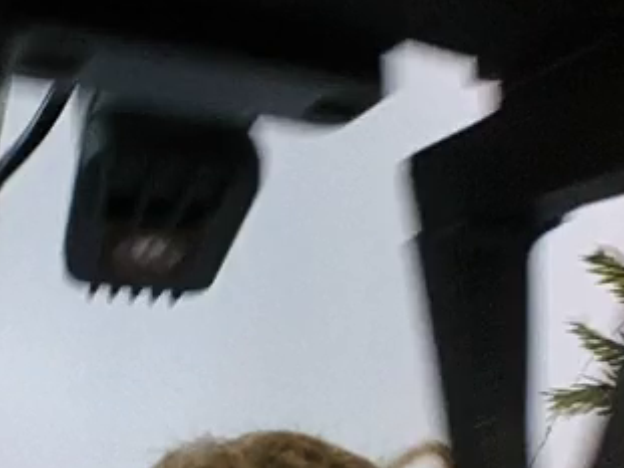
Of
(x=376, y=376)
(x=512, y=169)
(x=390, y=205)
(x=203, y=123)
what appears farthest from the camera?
(x=390, y=205)

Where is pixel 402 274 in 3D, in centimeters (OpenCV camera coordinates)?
(8.5, 3.8, 64.3)

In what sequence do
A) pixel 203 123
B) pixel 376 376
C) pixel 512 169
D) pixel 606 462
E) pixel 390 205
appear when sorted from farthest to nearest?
pixel 390 205
pixel 376 376
pixel 203 123
pixel 512 169
pixel 606 462

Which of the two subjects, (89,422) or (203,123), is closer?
(203,123)

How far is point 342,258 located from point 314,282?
0.117 feet

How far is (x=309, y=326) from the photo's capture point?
64.1 centimetres

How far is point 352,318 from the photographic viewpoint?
637mm

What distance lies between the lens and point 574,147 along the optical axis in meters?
0.078

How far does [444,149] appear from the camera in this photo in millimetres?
105

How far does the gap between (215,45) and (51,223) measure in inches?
27.88

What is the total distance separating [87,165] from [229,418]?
1.721 ft

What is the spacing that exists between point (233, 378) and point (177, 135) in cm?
52.7

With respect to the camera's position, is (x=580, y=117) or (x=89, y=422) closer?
(x=580, y=117)

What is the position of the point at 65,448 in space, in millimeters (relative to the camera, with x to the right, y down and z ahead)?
(-249, 220, 642)

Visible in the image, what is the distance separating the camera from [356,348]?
62.7 centimetres

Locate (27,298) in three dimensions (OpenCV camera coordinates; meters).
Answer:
(-0.313, 0.072, 0.705)

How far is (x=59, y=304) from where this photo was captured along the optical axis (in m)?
0.696

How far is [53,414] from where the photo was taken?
0.656 m

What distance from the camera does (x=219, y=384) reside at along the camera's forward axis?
637mm

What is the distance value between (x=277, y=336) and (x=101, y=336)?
187mm

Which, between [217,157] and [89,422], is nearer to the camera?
[217,157]

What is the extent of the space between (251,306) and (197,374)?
0.278 feet

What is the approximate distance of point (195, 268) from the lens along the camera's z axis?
6.32 inches
